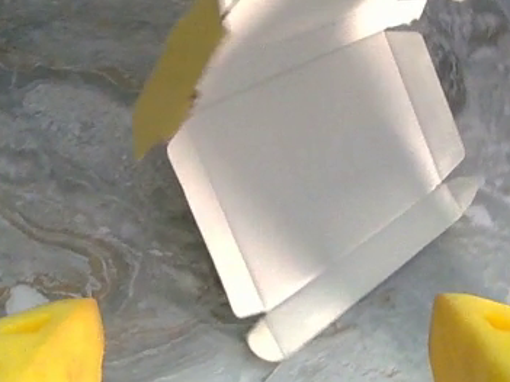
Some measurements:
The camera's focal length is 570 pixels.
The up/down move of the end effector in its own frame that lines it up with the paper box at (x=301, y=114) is 9.9 cm down.
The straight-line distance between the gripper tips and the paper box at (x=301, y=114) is 30.6 cm.
